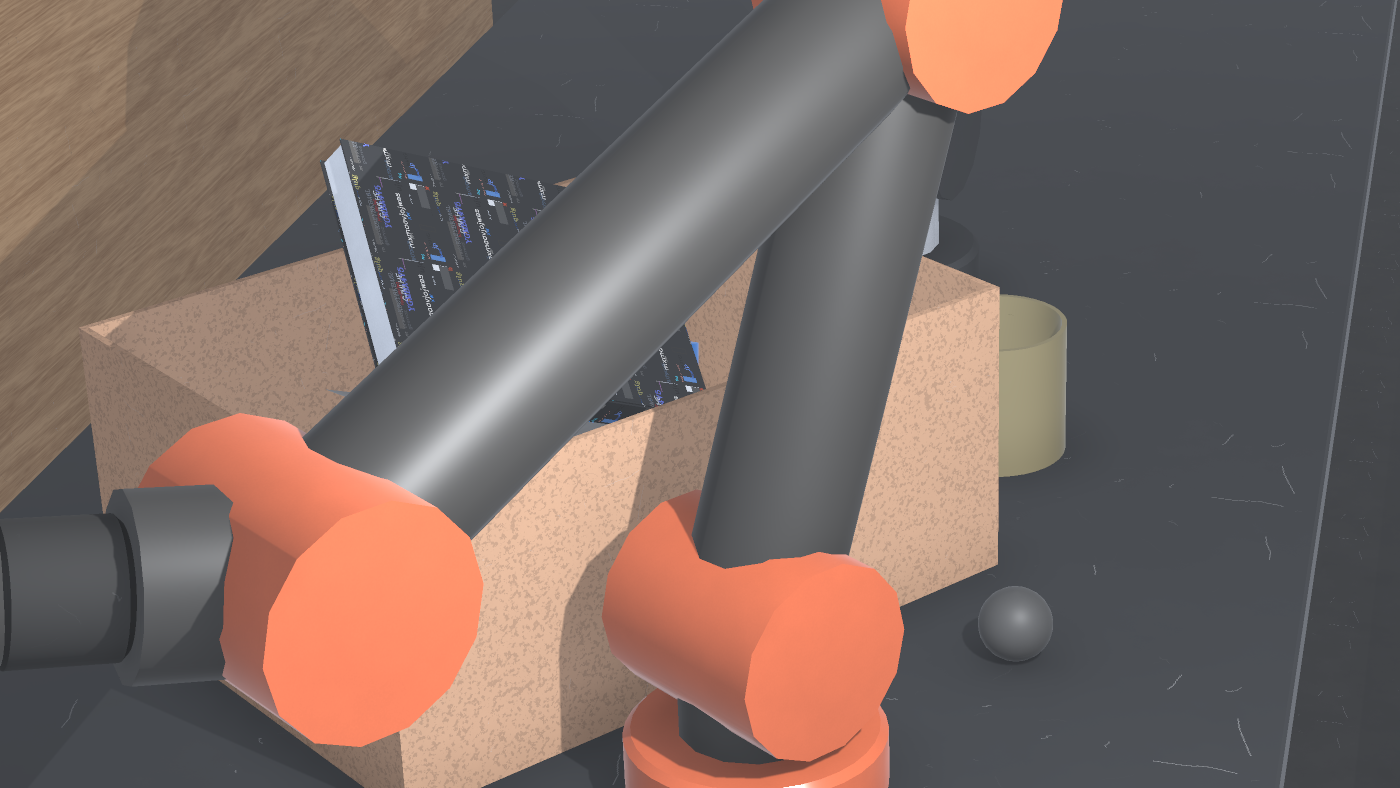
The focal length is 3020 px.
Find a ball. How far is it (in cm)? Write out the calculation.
Position in the image: (1015, 623)
Edges: (978, 623), (1052, 623)
Size in pixels = 1052 - 978 = 74 px
True size ≈ 3.9 cm
Distance from the camera = focal length * true size / size in pixels = 3020 * 3.9 / 74 = 159.2 cm
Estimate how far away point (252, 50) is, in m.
2.52
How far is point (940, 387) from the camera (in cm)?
163.6
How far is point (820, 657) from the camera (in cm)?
142.7
